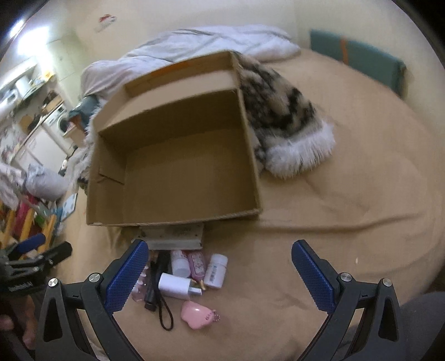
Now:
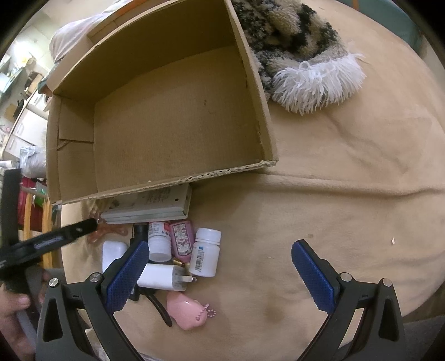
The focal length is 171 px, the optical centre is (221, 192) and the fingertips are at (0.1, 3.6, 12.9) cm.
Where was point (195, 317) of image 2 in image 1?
[205, 317]
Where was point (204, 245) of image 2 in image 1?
[217, 265]
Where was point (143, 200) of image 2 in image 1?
[169, 234]
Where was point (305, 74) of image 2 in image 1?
[287, 150]
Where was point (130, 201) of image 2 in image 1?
[157, 234]
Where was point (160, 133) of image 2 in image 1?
[182, 186]
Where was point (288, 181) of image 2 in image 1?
[273, 225]
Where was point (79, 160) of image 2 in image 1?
[113, 196]
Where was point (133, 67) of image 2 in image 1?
[165, 132]
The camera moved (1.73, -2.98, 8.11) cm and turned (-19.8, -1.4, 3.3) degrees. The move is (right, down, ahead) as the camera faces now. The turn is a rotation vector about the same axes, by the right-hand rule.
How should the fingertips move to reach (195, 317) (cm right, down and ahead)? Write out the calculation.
Same point in image 1: (205, 317)
Lens distortion: large, but it has little effect on this depth
Without the rotation = (205, 317) rotated by (19.8, 1.4, -3.3) degrees = (216, 243)
Parallax in y = 243 - 317 = -74 px
Pixels from centre = 243 - 192 = 51 px
Depth = (focal length * move down - pixels from centre * move ahead) / parallax = (171 * (-2.98) - 51 * 8.11) / (-74) = (-509.58 - 413.61) / (-74) = -923.19 / (-74) = 12.5 cm
Right of the camera ~ -2.4 cm
Down from the camera ~ 11.5 cm
From the fingertips = (right, down, depth) - fingertips = (-2.4, 11.5, 12.5) - (0.1, 3.6, 12.9) = (-2.5, 7.9, -0.4) cm
Is that point where the fingertips would close? no
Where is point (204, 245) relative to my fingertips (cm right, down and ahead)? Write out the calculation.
Same point in image 1: (217, 265)
Lens distortion: too large to triangulate
Depth by eye ~ 15.2 cm
Right of the camera = (x - centre x) * depth / focal length = (204 - 221) * 15.2 / 171 = -1.5 cm
Down from the camera = (y - centre y) * depth / focal length = (245 - 192) * 15.2 / 171 = 4.7 cm
From the fingertips = (right, down, depth) - fingertips = (-1.5, 4.7, 15.2) - (0.1, 3.6, 12.9) = (-1.6, 1.1, 2.3) cm
Is that point where the fingertips would close? no
